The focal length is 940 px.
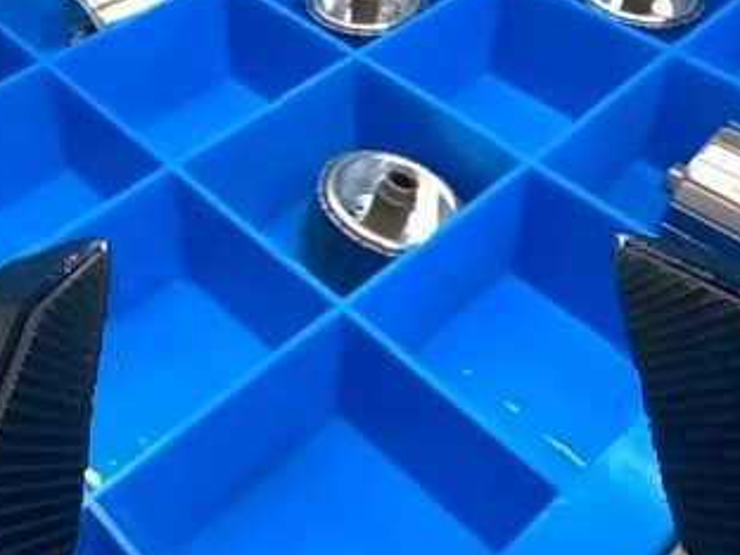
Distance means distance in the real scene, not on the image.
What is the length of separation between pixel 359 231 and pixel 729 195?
0.08 m

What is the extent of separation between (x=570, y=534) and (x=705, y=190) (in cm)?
10.8

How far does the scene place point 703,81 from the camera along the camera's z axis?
232 millimetres

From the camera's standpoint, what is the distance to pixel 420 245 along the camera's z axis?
0.19 metres

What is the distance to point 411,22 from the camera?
241 millimetres

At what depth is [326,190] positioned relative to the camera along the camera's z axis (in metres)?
0.22

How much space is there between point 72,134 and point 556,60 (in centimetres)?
13.2

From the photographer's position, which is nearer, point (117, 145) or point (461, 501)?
point (461, 501)

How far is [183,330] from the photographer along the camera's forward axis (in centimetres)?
21.3

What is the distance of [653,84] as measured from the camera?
0.23 m

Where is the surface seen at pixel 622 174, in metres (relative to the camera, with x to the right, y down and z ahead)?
(0.065, -0.027, 0.252)

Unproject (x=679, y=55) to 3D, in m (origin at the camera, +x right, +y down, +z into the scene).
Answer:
(0.075, -0.055, 0.234)

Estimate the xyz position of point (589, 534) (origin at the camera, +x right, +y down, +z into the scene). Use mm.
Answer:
(29, 34, 135)

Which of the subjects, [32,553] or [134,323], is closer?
[32,553]

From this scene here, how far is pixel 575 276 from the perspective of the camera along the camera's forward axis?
0.22 meters

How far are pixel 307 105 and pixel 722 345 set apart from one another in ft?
0.50

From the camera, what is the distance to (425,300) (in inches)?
8.11

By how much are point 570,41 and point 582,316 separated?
0.08 meters

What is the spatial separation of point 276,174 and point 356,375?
0.07m

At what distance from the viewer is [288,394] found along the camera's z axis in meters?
0.18

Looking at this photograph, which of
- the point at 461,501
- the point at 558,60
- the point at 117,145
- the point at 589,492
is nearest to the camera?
the point at 589,492

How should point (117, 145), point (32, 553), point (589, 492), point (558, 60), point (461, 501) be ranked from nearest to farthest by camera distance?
1. point (32, 553)
2. point (589, 492)
3. point (461, 501)
4. point (117, 145)
5. point (558, 60)
